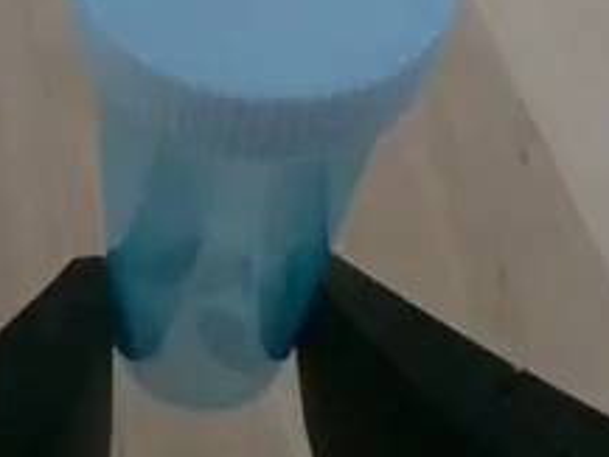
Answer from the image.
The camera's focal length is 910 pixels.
sensor-to-spot at (127,141) distance (cm): 6.4
the pale blue bottle at (245,133) camera depth (cm): 5.8
farther target (the spot at (596,63), the spot at (144,180)): spot at (596,63)
depth reading for the spot at (49,77) (cm): 18.6
the spot at (37,7) observed depth (cm): 19.2
the spot at (57,149) or the spot at (161,175) nearer camera: spot at (161,175)
distance between the pale blue bottle at (245,133) and the spot at (144,180) (cm): 1.2
dist the spot at (596,63) to the spot at (49,77) (cm): 11.3
